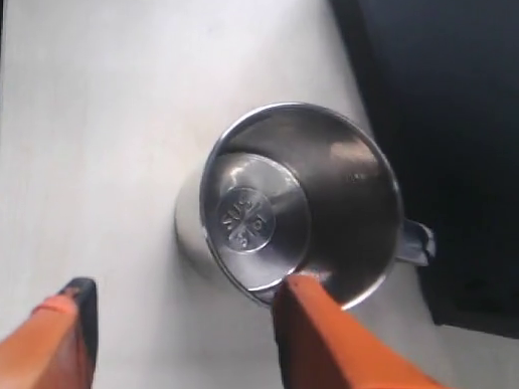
Seen from the wrist camera, the mug at pixel (298, 203) is offset from the fingertips by six centimetres to the right.
In the gripper's forward direction, the gap from the tips to the mug at pixel (298, 203) measures fourteen centimetres.
